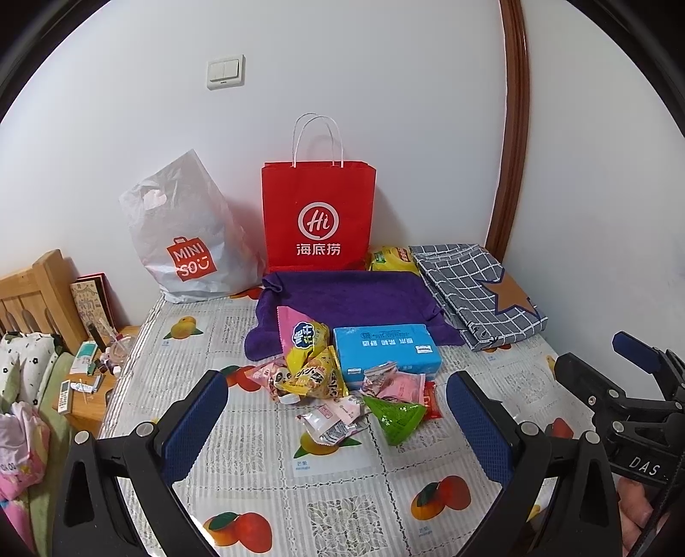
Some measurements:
Query: What distance separates the purple towel at column 342, row 295 from the red paper bag at column 319, row 214?
Result: 18.1 cm
Query: Estimate the distance from the camera to the green cone-shaped packet at column 396, row 417.
Result: 28.8 cm
Query: Compare the depth of the white plastic bag at column 188, row 240 and the folded checked cloth at column 479, row 291; which is closer to the camera?
Result: The white plastic bag
Query: depth check: the blue tissue pack at column 385, row 351 vs the purple towel at column 342, row 295, which is farther
Result: The purple towel
Query: I'd like to know which is nearer the camera: the yellow packet at column 391, row 259 or the red paper bag at column 319, row 214.
Result: The red paper bag
Query: Report the depth value at the spot at pixel column 279, row 363.
Result: 35.7 cm
Query: Which is closer to the camera if you compare the spot at pixel column 445, row 455 and the spot at pixel column 302, row 101?
Result: The spot at pixel column 445, row 455
